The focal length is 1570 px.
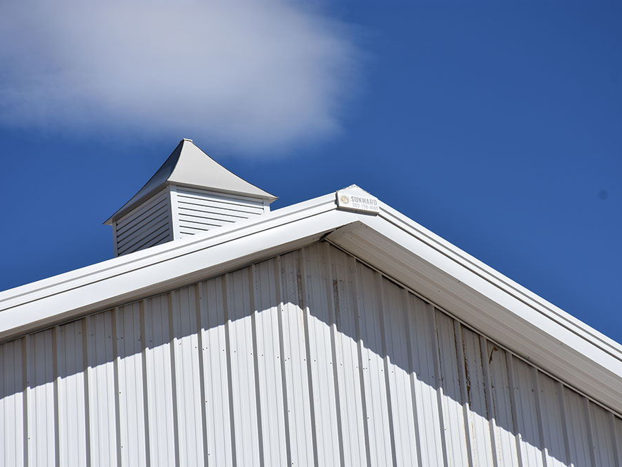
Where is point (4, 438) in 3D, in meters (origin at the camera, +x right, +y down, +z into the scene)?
(-2.08, 1.39, 10.66)

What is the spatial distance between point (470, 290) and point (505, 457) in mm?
1618

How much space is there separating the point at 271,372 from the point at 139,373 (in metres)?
1.27

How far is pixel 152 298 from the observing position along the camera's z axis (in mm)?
12111

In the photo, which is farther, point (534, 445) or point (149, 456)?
point (534, 445)

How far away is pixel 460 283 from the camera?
13.0m

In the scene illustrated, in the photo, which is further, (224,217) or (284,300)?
(224,217)

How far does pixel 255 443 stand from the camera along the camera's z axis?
12.0 metres

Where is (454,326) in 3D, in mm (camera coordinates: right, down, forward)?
(1289, 829, 14085)

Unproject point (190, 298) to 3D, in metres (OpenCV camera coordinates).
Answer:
(-0.94, 0.51, 12.36)

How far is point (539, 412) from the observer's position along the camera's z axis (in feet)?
46.2

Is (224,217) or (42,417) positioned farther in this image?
(224,217)

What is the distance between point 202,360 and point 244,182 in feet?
33.7

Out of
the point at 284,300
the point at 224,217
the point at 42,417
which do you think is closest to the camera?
the point at 42,417

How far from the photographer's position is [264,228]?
1207 cm

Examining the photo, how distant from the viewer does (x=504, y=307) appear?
42.9 ft

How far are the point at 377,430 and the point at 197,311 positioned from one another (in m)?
1.85

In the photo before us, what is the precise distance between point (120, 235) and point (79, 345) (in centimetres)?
1101

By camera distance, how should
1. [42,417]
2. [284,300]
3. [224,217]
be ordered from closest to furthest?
[42,417], [284,300], [224,217]

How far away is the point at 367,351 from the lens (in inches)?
523

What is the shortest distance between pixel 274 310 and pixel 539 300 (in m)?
2.26

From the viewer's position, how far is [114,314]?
11.8 meters

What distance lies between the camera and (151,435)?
37.5 feet
